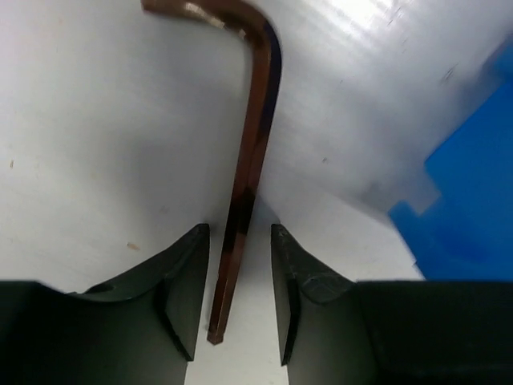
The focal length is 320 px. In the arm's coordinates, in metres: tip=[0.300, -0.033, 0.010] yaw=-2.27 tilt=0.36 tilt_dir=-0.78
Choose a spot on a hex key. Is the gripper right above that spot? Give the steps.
Hex key: at (234, 15)
Going straight down, the gripper lands at: (239, 230)
Error right in the picture: about 0.000 m
Error up in the picture: about 0.089 m
Picture right, in the arm's axes = (cos(yaw), sin(yaw)) = (cos(-2.27), sin(-2.27)) = (-0.644, -0.765)
Picture up, in the arm's axes = (-sin(yaw), cos(yaw)) = (0.765, -0.644)
Move = error right * picture right + error up * picture up = 0.000 * (-0.644, -0.765) + 0.089 * (0.765, -0.644) = (0.068, -0.057) m
Goal = tip + move = (0.300, -0.033) + (0.068, -0.057) = (0.368, -0.090) m
Distance to move = sqrt(0.068^2 + (-0.057)^2) = 0.089 m
Lined up (within 0.02 m)? 0.089 >= 0.02, so no
